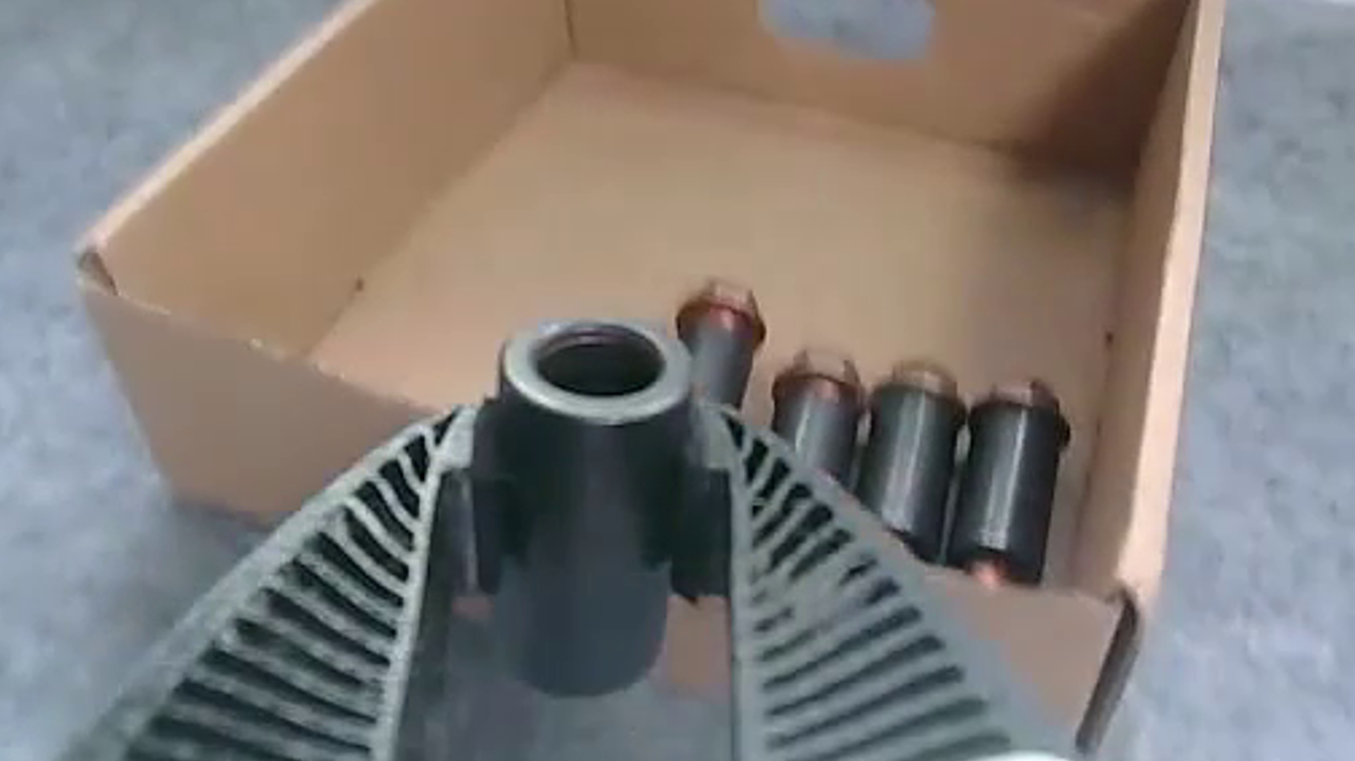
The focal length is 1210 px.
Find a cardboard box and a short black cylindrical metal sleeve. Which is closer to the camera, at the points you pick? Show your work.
Cardboard box: at (557, 116), depth ≈ 35.2 cm
Short black cylindrical metal sleeve: at (587, 418), depth ≈ 11.0 cm
Depths: 11.0 < 35.2
Answer: short black cylindrical metal sleeve
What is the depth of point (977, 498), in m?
0.233
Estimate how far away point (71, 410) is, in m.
0.273
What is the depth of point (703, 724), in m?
0.216
